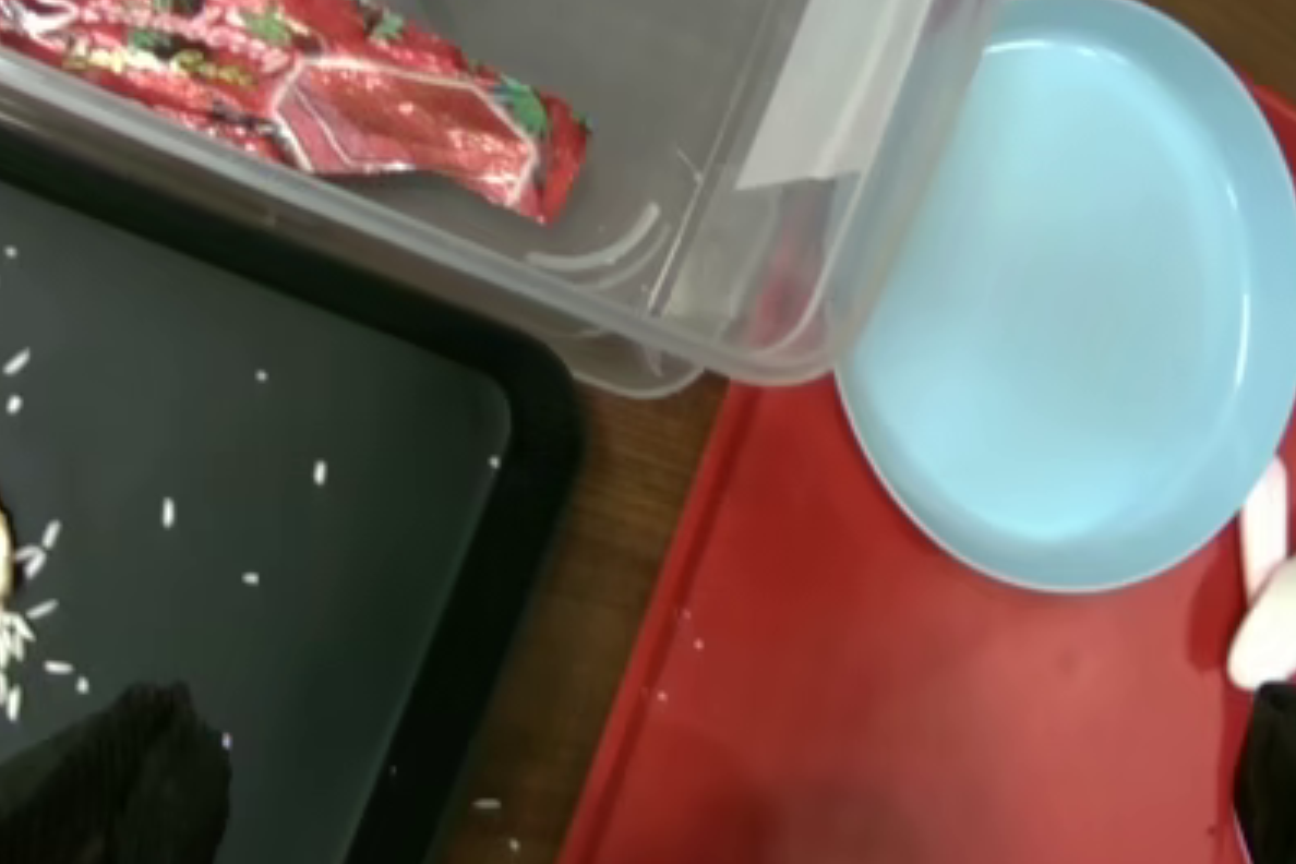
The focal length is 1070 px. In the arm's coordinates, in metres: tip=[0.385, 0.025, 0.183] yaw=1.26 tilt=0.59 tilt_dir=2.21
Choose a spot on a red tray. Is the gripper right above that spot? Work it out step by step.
Red tray: at (921, 747)
Going straight down, the gripper lands at: (455, 501)
Offset right in the picture ≈ 0.142 m
Offset up in the picture ≈ -0.082 m
Picture right, in the arm's axes = (cos(yaw), sin(yaw)) = (cos(1.26), sin(1.26)) = (0.306, 0.952)
Picture up, in the arm's axes = (-sin(yaw), cos(yaw)) = (-0.952, 0.306)
Move = offset right · picture right + offset up · picture up = 0.142 · (0.306, 0.952) + (-0.082) · (-0.952, 0.306) = (0.122, 0.110) m
Goal = tip + move = (0.385, 0.025) + (0.122, 0.110) = (0.507, 0.135) m
Distance to move = √(0.122² + 0.110²) = 0.164 m
Lined up (within 0.02 m)? 0.164 ≥ 0.02, so no
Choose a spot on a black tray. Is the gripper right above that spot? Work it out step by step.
Black tray: at (158, 299)
Going straight down, the gripper lands at: (455, 501)
Offset right in the picture ≈ -0.068 m
Offset up in the picture ≈ 0.049 m
Picture right, in the arm's axes = (cos(yaw), sin(yaw)) = (cos(1.26), sin(1.26)) = (0.306, 0.952)
Picture up, in the arm's axes = (-sin(yaw), cos(yaw)) = (-0.952, 0.306)
Move = offset right · picture right + offset up · picture up = -0.068 · (0.306, 0.952) + 0.049 · (-0.952, 0.306) = (-0.067, -0.050) m
Goal = tip + move = (0.385, 0.025) + (-0.067, -0.050) = (0.318, -0.025) m
Distance to move = √((-0.067)² + (-0.050)²) = 0.084 m
Lined up (within 0.02 m)? 0.084 ≥ 0.02, so no
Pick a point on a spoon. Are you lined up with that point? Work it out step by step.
Spoon: at (1278, 636)
Going straight down, the gripper lands at: (455, 501)
Offset right in the picture ≈ 0.275 m
Offset up in the picture ≈ -0.056 m
Picture right, in the arm's axes = (cos(yaw), sin(yaw)) = (cos(1.26), sin(1.26)) = (0.306, 0.952)
Picture up, in the arm's axes = (-sin(yaw), cos(yaw)) = (-0.952, 0.306)
Move = offset right · picture right + offset up · picture up = 0.275 · (0.306, 0.952) + (-0.056) · (-0.952, 0.306) = (0.137, 0.245) m
Goal = tip + move = (0.385, 0.025) + (0.137, 0.245) = (0.522, 0.270) m
Distance to move = √(0.137² + 0.245²) = 0.281 m
Lined up (within 0.02 m)? 0.281 ≥ 0.02, so no
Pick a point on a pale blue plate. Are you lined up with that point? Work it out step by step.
Pale blue plate: at (1075, 364)
Going straight down, the gripper lands at: (455, 501)
Offset right in the picture ≈ 0.195 m
Offset up in the picture ≈ 0.037 m
Picture right, in the arm's axes = (cos(yaw), sin(yaw)) = (cos(1.26), sin(1.26)) = (0.306, 0.952)
Picture up, in the arm's axes = (-sin(yaw), cos(yaw)) = (-0.952, 0.306)
Move = offset right · picture right + offset up · picture up = 0.195 · (0.306, 0.952) + 0.037 · (-0.952, 0.306) = (0.024, 0.197) m
Goal = tip + move = (0.385, 0.025) + (0.024, 0.197) = (0.409, 0.222) m
Distance to move = √(0.024² + 0.197²) = 0.198 m
Lined up (within 0.02 m)? 0.198 ≥ 0.02, so no
